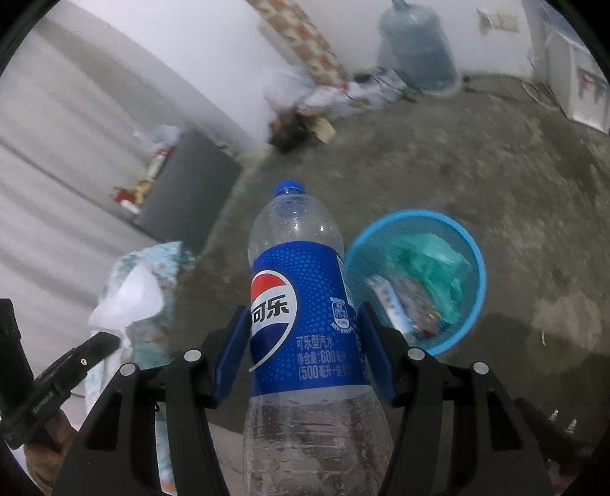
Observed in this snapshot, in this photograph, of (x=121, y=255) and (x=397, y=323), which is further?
(x=121, y=255)

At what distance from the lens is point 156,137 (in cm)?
97.7

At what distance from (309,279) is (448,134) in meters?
0.82

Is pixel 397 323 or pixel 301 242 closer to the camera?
pixel 301 242

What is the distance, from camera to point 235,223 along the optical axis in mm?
1079

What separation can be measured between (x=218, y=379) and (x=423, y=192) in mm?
694

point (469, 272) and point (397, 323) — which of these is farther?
point (397, 323)

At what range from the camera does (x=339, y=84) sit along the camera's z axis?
92.1cm

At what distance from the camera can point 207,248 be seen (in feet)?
3.75

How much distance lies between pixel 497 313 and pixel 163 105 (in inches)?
69.59

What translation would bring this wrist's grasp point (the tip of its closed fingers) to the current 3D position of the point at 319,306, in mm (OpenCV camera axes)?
(6, -14, -28)

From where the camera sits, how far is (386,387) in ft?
0.23

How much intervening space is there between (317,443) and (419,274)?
1.001 ft

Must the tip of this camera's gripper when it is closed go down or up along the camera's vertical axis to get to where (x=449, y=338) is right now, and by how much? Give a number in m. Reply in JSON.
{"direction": "down", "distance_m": 0.091}

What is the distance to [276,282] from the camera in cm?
11.2

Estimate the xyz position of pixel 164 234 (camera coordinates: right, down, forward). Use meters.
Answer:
(-0.653, -0.098, 0.959)

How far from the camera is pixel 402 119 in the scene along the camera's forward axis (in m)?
0.74

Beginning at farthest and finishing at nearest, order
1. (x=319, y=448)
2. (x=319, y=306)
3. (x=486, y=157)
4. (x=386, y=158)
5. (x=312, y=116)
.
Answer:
1. (x=312, y=116)
2. (x=386, y=158)
3. (x=486, y=157)
4. (x=319, y=306)
5. (x=319, y=448)

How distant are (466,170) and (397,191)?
0.778 ft

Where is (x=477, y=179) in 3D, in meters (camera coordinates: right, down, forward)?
(0.501, -0.217, 0.514)

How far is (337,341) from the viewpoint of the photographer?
3.68 inches

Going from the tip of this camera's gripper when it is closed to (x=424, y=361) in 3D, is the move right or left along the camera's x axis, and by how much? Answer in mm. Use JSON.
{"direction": "right", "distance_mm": 43}

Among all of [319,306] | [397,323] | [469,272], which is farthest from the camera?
[397,323]

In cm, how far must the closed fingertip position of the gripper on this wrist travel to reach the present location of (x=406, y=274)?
26.5

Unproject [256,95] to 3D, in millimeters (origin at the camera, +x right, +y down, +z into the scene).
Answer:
(-255, -850, 1028)

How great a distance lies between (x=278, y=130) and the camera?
97.3cm

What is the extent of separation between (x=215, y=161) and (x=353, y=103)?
0.74 metres
